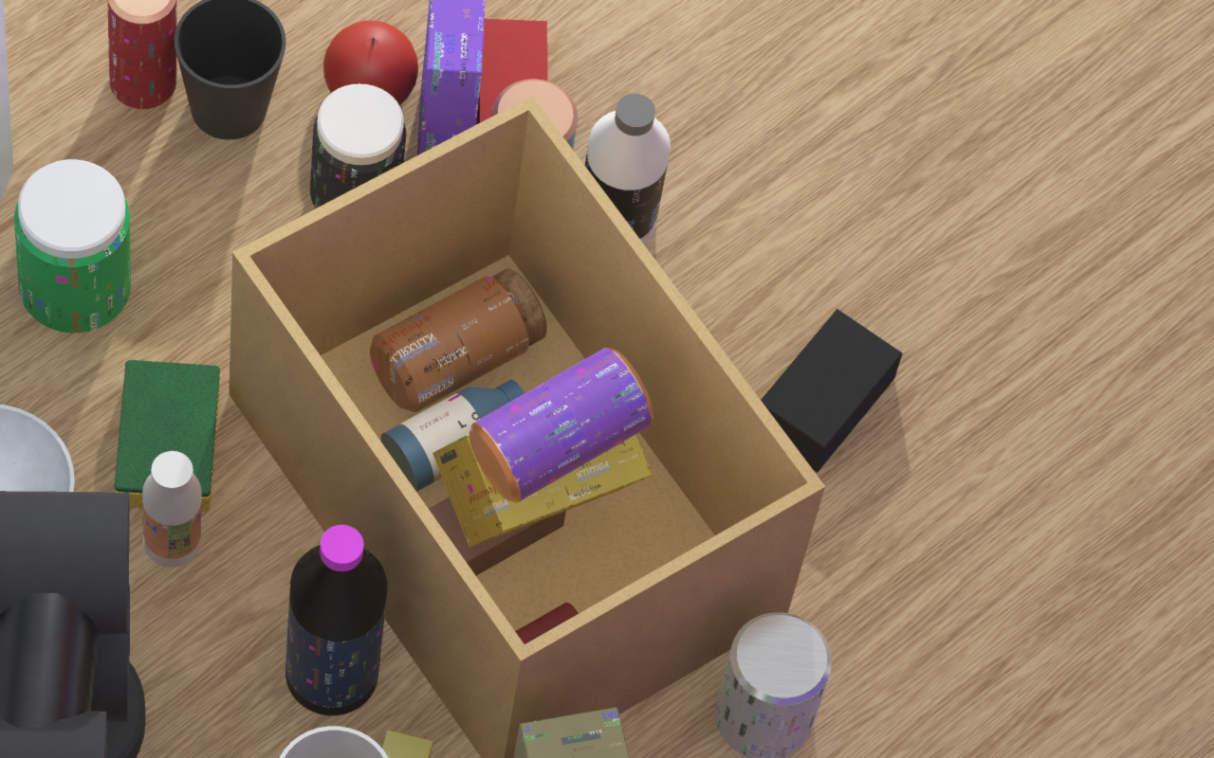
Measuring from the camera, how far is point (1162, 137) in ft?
11.53

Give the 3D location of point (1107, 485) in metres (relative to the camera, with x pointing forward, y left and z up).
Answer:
(3.358, -0.387, -0.083)

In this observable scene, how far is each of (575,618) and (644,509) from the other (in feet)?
0.98

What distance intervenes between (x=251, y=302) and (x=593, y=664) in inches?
14.30

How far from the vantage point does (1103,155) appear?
3.50 metres

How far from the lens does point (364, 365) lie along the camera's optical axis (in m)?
3.35

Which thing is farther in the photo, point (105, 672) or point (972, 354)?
point (972, 354)

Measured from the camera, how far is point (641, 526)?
130.01 inches

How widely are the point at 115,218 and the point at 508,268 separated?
0.33 metres

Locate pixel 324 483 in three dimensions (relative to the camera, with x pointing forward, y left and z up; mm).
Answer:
(3215, 209, -78)

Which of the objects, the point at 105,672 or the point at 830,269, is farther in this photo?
the point at 830,269

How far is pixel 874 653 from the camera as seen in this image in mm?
3273

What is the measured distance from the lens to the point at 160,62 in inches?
133.19

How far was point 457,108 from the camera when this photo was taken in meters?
3.32

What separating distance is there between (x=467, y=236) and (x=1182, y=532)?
596mm

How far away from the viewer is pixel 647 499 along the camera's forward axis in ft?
10.87
